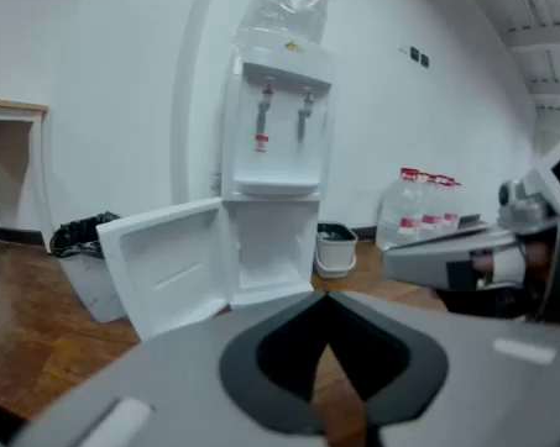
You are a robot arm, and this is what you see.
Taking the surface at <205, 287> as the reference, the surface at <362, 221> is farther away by 54.7 cm.
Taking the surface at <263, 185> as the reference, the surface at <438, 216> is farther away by 47.7 cm.
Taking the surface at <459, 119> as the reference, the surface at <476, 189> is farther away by 37.1 cm.
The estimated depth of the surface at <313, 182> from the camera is 49.0 cm.
